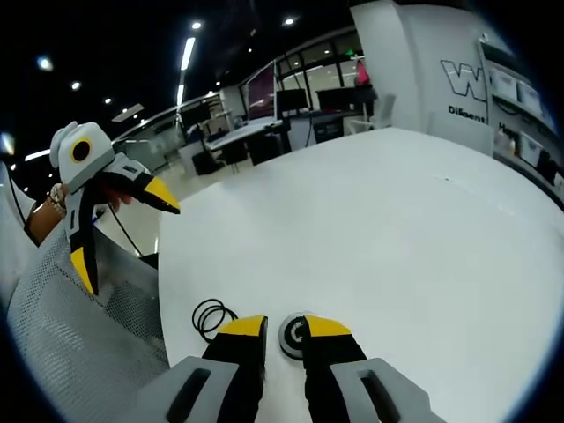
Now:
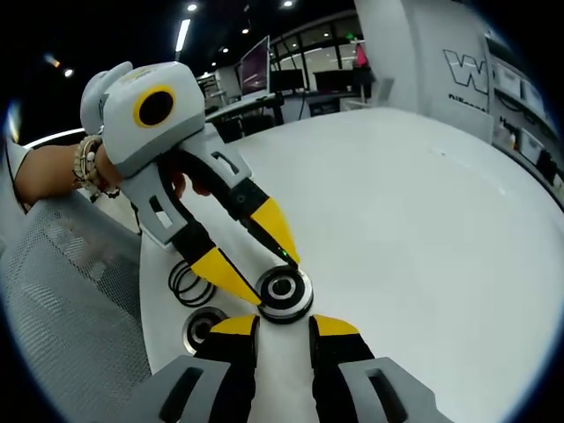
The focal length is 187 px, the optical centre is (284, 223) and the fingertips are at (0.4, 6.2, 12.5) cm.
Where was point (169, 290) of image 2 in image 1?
[194, 329]
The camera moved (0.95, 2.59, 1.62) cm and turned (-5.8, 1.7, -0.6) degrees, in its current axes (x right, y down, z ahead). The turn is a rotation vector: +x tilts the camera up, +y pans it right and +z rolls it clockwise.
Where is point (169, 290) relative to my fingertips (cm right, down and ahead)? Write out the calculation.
Same point in image 1: (194, 329)
Lens distortion: too large to triangulate
Depth ≈ 15.7 cm
Right of the camera ≈ -11.8 cm
Down from the camera ≈ 6.9 cm
Offset = (right, down, depth) - fingertips = (-11.8, 6.9, 15.7) - (0.4, 6.2, 12.5) = (-12.2, 0.7, 3.2) cm
Would the fingertips close on that exact spot? no
